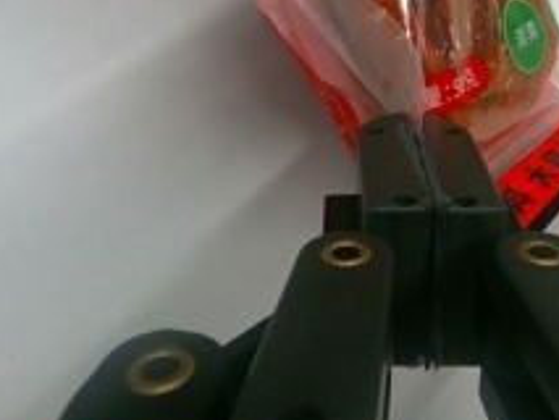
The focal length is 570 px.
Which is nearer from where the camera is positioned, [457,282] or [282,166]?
[457,282]

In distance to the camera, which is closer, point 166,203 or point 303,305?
point 303,305

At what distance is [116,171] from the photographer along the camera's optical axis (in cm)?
12.6

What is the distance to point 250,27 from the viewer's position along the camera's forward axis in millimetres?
146

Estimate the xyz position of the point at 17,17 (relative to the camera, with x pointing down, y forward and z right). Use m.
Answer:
(-0.045, 0.141, -0.060)

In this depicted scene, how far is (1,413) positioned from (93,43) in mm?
81

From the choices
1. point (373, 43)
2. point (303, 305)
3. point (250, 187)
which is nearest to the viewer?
point (303, 305)

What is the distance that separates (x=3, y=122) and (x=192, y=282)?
5.3 centimetres

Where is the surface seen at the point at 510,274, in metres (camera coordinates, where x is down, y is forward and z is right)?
(0.008, 0.069, 0.029)

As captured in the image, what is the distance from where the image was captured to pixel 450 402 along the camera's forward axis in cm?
11.1

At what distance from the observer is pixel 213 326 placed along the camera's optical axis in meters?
0.114

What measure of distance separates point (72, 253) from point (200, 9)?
0.226ft

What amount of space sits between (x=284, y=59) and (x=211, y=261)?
0.056 meters

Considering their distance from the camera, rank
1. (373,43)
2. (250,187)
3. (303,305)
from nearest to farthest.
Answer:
(303,305) < (373,43) < (250,187)

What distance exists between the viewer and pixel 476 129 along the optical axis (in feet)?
0.363

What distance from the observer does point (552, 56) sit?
0.114 meters

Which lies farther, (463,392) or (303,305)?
(463,392)

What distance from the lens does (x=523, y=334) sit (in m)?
0.064

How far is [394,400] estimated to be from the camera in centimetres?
11.1

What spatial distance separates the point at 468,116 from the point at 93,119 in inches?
3.17

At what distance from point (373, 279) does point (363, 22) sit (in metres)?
0.055

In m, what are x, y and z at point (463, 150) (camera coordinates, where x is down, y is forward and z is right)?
(-0.010, 0.092, 0.031)

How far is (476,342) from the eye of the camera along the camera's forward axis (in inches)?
3.24
